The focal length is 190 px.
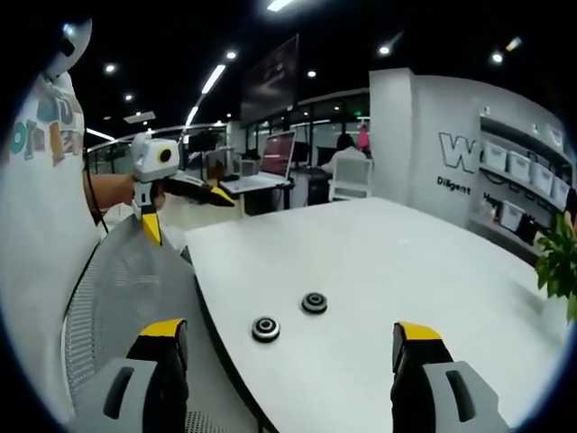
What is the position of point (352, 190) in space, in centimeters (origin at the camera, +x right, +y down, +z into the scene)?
(67.1, -41.4, 196.9)

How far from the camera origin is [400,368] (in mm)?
64

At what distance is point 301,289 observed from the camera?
0.36m

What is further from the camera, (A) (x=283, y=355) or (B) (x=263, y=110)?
(B) (x=263, y=110)

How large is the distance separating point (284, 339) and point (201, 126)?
5.08 metres

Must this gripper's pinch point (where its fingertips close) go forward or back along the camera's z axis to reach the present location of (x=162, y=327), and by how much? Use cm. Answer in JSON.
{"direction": "back", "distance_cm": 4.3}

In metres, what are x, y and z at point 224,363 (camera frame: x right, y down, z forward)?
(-0.096, 0.191, 0.212)

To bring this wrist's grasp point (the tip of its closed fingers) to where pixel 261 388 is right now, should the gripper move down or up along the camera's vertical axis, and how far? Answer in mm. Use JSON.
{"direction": "down", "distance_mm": 136}

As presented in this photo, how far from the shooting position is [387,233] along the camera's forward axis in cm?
64.3

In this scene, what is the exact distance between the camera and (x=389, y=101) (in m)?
1.85

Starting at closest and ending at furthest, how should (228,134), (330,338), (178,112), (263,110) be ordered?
(330,338), (263,110), (178,112), (228,134)

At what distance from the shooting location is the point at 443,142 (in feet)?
5.18

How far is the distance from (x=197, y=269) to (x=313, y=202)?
1.97 meters

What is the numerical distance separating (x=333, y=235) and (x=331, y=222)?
0.407 ft

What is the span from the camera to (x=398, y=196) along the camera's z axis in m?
2.10

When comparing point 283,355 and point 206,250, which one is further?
point 206,250

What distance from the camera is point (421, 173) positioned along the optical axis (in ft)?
6.18

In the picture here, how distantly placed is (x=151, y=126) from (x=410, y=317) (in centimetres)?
548.1

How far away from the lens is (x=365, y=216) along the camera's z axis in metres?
0.80

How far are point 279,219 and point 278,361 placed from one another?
1.772 ft

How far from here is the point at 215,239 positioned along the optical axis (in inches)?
21.29

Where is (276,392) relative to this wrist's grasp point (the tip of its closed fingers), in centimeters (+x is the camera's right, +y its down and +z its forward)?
(-2.2, 13.9, 4.5)

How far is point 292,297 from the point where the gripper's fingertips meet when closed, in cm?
22.6

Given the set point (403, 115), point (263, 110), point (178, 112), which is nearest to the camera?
point (263, 110)

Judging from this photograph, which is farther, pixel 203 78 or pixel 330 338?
pixel 203 78

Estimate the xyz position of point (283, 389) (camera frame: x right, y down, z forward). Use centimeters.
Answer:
(-0.9, 19.9, 17.6)

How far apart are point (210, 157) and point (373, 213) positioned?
10.933 feet
